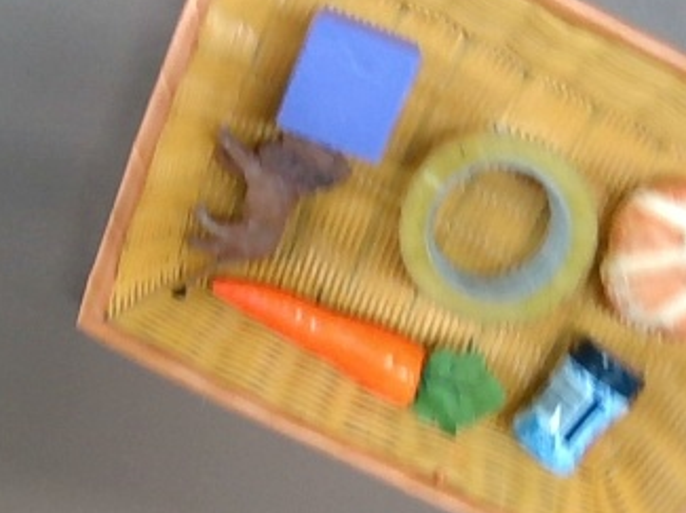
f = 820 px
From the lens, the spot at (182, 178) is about 47.8 centimeters away.
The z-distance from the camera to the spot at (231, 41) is 46.1 centimeters.
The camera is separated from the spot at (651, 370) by 52.2 centimeters.
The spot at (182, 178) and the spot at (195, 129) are 3.0 centimeters apart.
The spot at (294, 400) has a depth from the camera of 49.2 centimeters.
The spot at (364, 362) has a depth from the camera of 50.4 centimeters.
